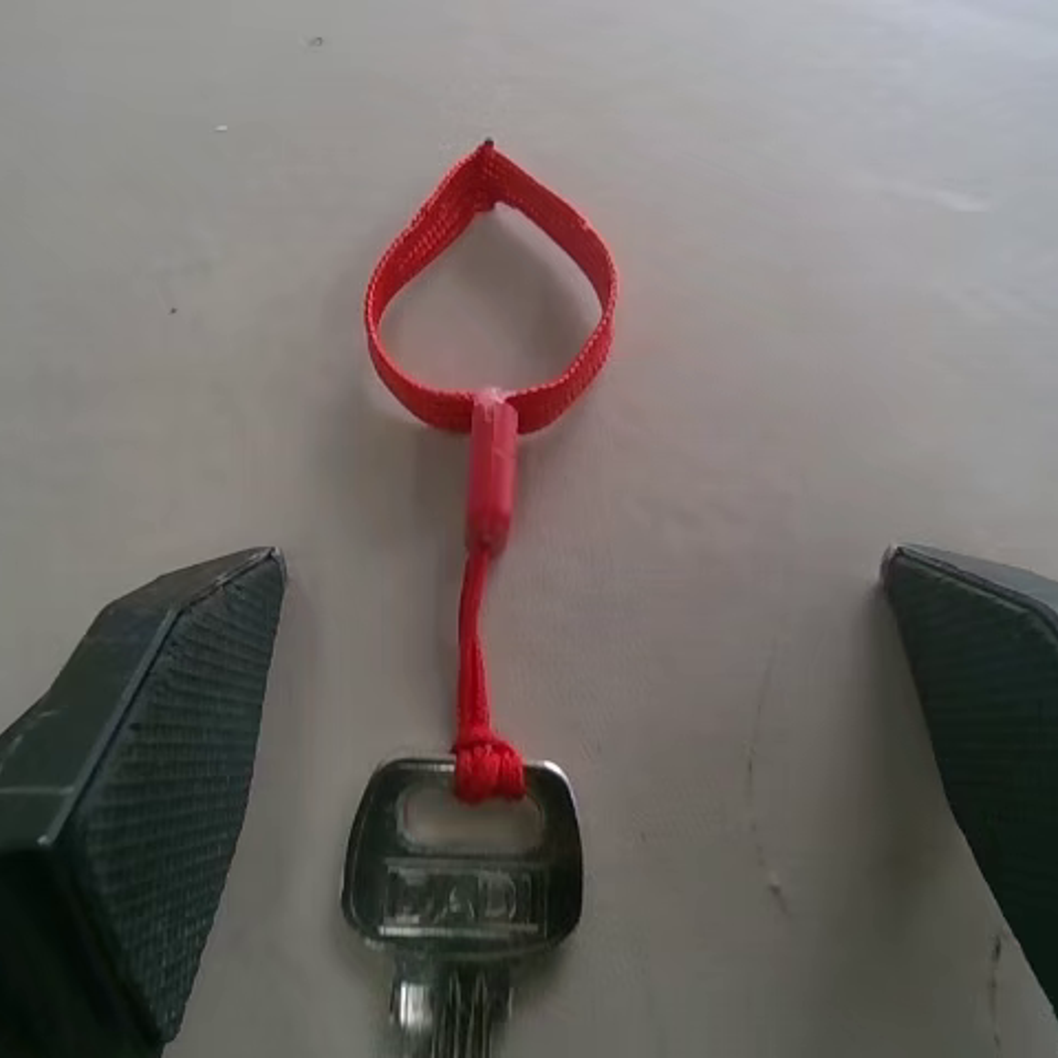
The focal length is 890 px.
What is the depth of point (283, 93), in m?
0.132
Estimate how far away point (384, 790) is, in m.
0.095
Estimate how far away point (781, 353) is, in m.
0.115
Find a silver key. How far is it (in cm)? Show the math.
Pixel: (457, 915)
Edge pixels: (342, 908), (580, 908)
Size in pixels = 580 - 342 = 238 px
Actual size ~ 2.4 cm
Depth = focal length * actual size / size in pixels = 890 * 2.4 / 238 = 9.0 cm
